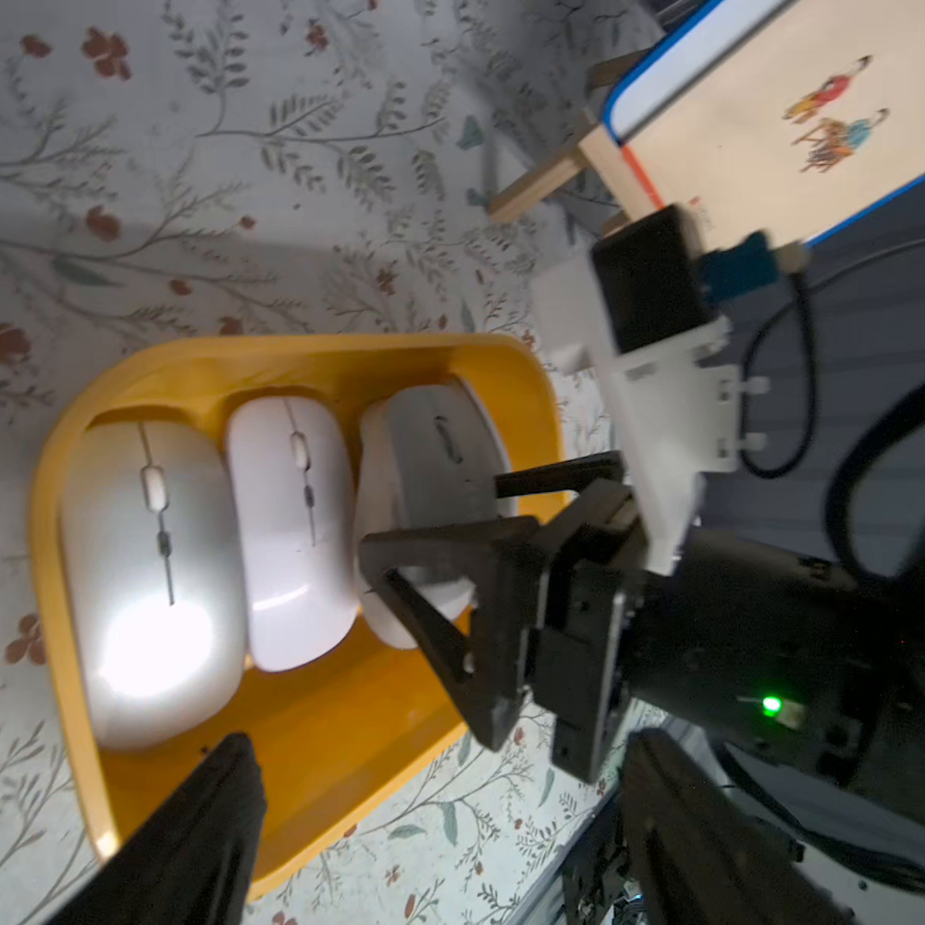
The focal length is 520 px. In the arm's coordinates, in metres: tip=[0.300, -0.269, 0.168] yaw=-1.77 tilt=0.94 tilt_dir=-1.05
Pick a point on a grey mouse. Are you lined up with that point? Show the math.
Grey mouse: pixel (153, 560)
Going straight down, the gripper lands at: (185, 643)
Gap right in the picture ≈ -0.012 m
Gap up in the picture ≈ 0.027 m
Picture right, in the arm's axes = (cos(yaw), sin(yaw)) = (cos(-1.77), sin(-1.77)) = (-0.198, -0.980)
Picture up, in the arm's axes = (-sin(yaw), cos(yaw)) = (0.980, -0.198)
Move = gap right × picture right + gap up × picture up = -0.012 × (-0.198, -0.980) + 0.027 × (0.980, -0.198) = (0.029, 0.006) m
New position = tip + move = (0.300, -0.269) + (0.029, 0.006) = (0.329, -0.263) m
Distance to move = √(0.029² + 0.006²) = 0.030 m
Lined up (within 0.02 m)? 0.030 ≥ 0.02, so no
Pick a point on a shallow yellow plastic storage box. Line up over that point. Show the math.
Shallow yellow plastic storage box: pixel (348, 721)
Going straight down, the gripper lands at: (185, 643)
Gap right in the picture ≈ 0.074 m
Gap up in the picture ≈ -0.044 m
Picture right, in the arm's axes = (cos(yaw), sin(yaw)) = (cos(-1.77), sin(-1.77)) = (-0.198, -0.980)
Picture up, in the arm's axes = (-sin(yaw), cos(yaw)) = (0.980, -0.198)
Move = gap right × picture right + gap up × picture up = 0.074 × (-0.198, -0.980) + (-0.044) × (0.980, -0.198) = (-0.058, -0.064) m
New position = tip + move = (0.300, -0.269) + (-0.058, -0.064) = (0.242, -0.333) m
Distance to move = √((-0.058)² + (-0.064)²) = 0.086 m
Lined up already (within 0.02 m)? 0.086 ≥ 0.02, so no
